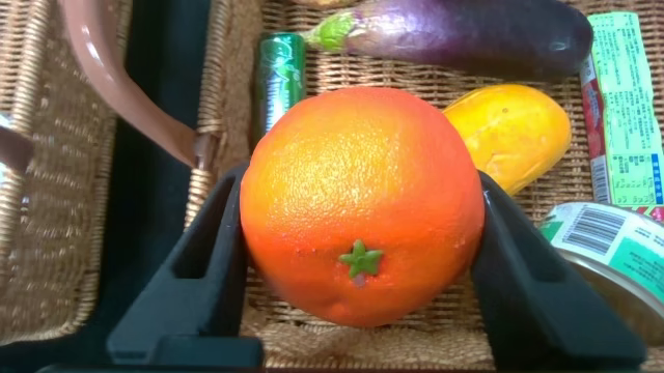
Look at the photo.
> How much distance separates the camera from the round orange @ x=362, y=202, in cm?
~8.0cm.
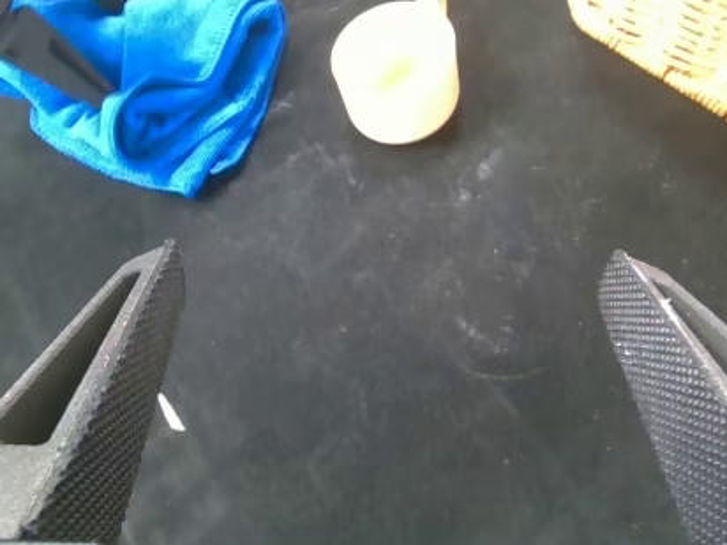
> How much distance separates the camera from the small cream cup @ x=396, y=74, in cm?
~25.3cm.
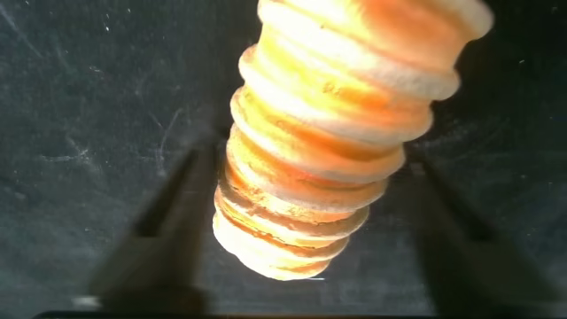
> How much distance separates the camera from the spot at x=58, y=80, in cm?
~11.4cm.
